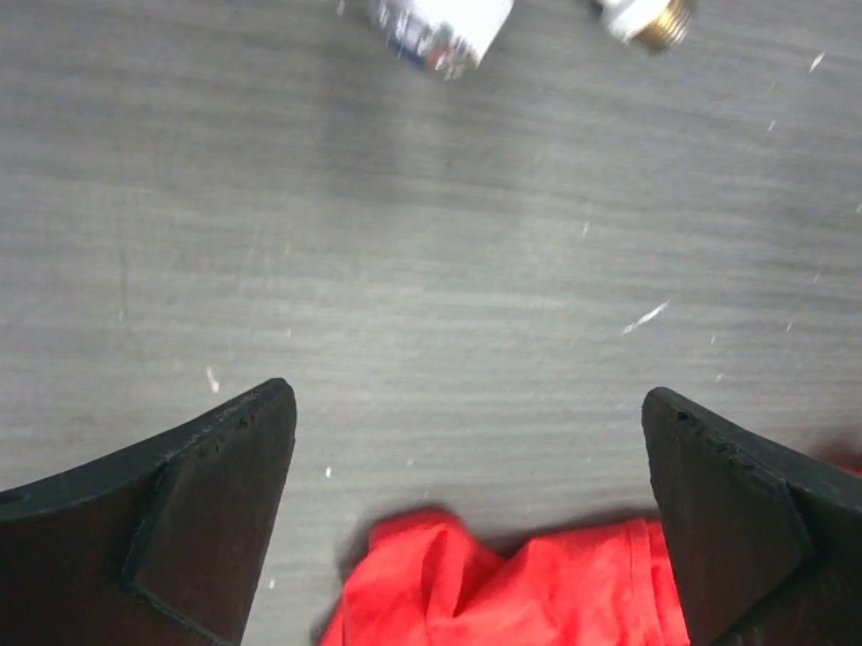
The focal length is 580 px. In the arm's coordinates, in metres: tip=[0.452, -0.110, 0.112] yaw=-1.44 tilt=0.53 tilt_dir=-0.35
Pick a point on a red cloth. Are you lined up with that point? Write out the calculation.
Red cloth: at (581, 592)
Going straight down, the gripper lands at: (408, 282)
Offset right in the picture: about 0.081 m
Offset up in the picture: about -0.174 m
Picture right, in the arm's axes = (cos(yaw), sin(yaw)) = (cos(-1.44), sin(-1.44)) = (0.130, -0.991)
Picture up, in the arm's axes = (-sin(yaw), cos(yaw)) = (0.991, 0.130)
Move = offset right * picture right + offset up * picture up = 0.081 * (0.130, -0.991) + (-0.174) * (0.991, 0.130) = (-0.162, -0.103) m
New position = tip + move = (0.452, -0.110) + (-0.162, -0.103) = (0.290, -0.213) m
Distance to move = sqrt((-0.162)^2 + (-0.103)^2) = 0.192 m
Lined up (within 0.02 m)? 0.192 >= 0.02, so no
